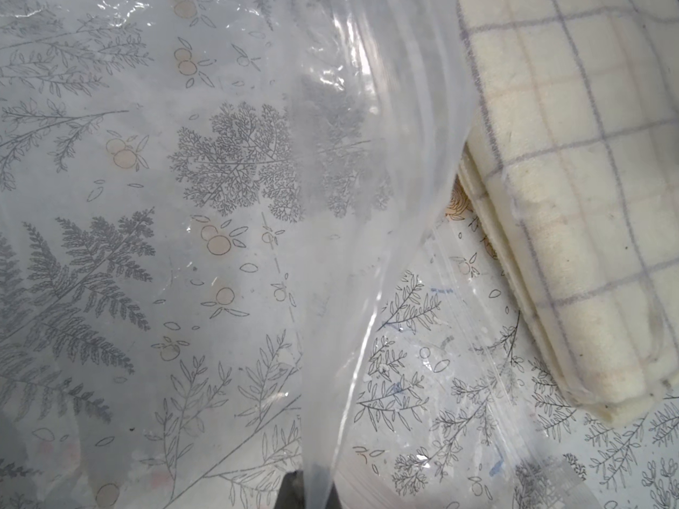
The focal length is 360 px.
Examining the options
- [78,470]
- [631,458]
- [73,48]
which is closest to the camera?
[78,470]

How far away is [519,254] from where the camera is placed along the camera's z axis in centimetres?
20.0

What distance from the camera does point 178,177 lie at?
0.579 ft

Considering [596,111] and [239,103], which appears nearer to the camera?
[239,103]

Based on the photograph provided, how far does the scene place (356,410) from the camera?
6.87 inches

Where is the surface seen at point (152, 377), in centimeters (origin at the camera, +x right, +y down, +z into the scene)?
(-8.1, 5.0, 14.7)

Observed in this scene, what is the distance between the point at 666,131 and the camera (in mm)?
240

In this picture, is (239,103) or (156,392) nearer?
(156,392)

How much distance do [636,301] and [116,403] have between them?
0.247m

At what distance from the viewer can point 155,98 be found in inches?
7.25

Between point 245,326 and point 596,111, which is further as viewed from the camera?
point 596,111

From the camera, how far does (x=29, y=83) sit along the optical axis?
0.164 meters

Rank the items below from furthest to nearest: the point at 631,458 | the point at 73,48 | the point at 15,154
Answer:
the point at 631,458, the point at 73,48, the point at 15,154

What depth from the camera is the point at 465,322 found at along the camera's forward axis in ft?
0.692

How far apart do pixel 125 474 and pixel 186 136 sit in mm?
149

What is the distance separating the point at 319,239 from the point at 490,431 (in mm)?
130

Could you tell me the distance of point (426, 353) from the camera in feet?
0.645

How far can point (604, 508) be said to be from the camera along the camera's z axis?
20.7cm

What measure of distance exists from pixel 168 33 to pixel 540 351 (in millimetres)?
268

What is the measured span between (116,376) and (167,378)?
2.1 cm

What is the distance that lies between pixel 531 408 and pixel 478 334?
0.047 metres

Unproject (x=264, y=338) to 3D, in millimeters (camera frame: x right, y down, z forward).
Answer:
(-36, 38, 169)

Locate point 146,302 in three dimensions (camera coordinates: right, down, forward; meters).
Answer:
(-0.087, 0.020, 0.155)
